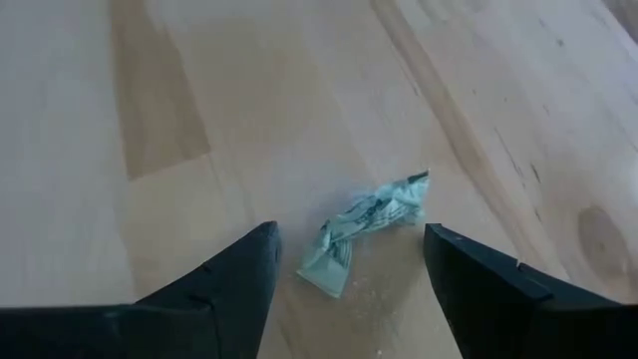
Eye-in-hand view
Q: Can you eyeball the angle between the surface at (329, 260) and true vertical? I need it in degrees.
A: Roughly 76 deg.
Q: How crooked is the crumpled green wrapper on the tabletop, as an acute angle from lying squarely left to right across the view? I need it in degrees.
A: Roughly 41 deg.
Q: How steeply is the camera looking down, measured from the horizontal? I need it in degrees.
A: Roughly 74 deg.
